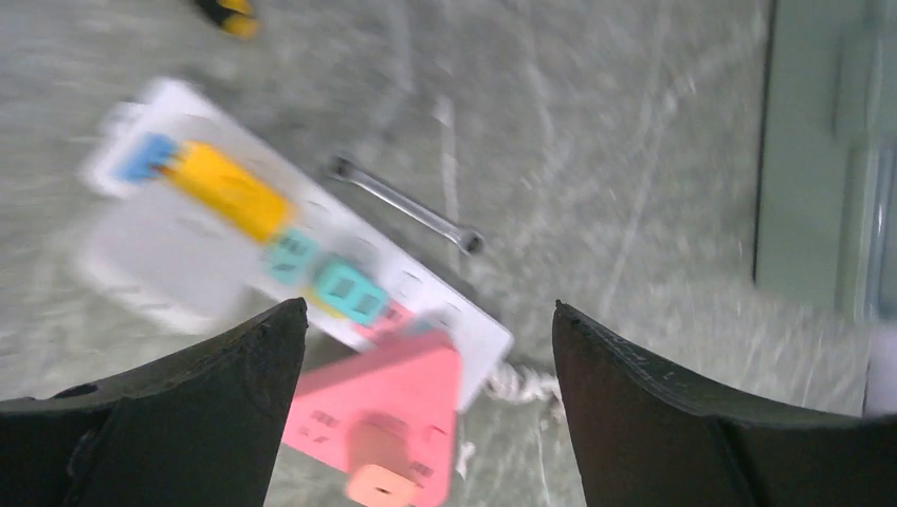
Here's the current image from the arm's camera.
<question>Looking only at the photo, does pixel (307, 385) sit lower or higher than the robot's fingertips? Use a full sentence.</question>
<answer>In the photo, pixel (307, 385) appears lower than the robot's fingertips.</answer>
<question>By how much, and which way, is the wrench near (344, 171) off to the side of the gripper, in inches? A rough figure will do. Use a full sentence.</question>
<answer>In the left-right direction, the wrench near (344, 171) is displaced from the claw by 3 in left.</answer>
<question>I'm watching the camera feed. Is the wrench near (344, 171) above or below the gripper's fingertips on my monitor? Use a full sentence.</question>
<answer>The wrench near (344, 171) appears above the gripper's fingertips in the camera image.</answer>
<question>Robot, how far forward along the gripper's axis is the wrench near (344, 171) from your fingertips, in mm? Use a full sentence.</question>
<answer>The fingertips would draw level with the wrench near (344, 171) after a forward move of 179 mm.</answer>
